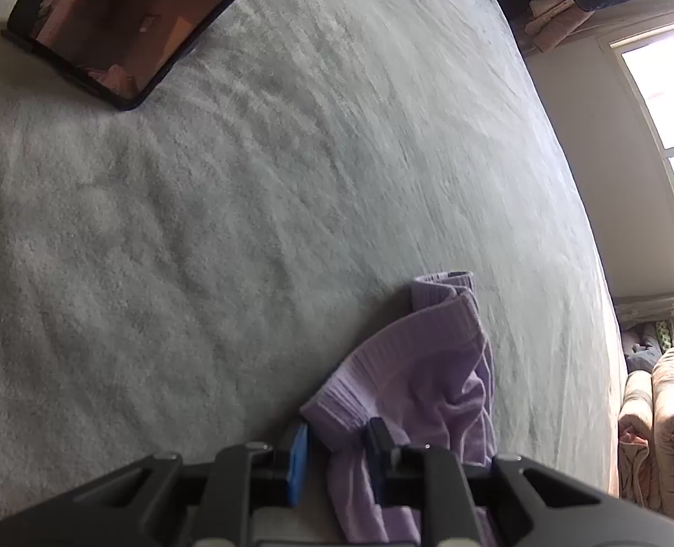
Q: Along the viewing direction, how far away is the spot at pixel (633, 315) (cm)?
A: 184.7 cm.
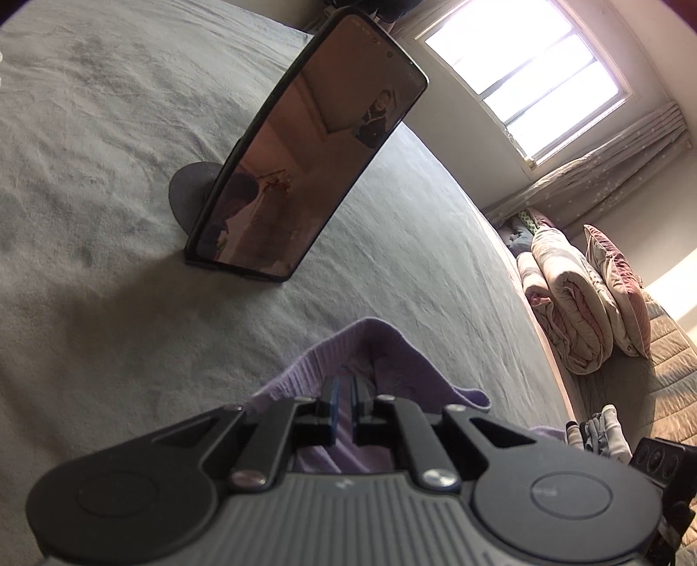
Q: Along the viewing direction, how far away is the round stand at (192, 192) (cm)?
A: 19.3 cm.
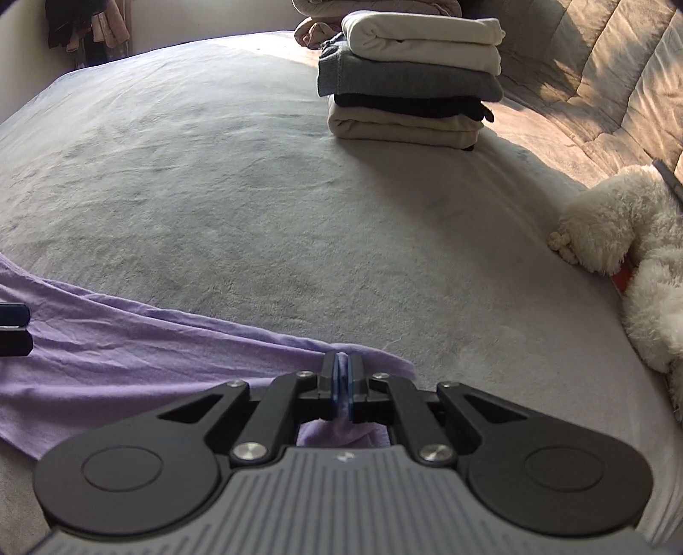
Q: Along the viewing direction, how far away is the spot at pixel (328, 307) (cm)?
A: 19.7 cm.
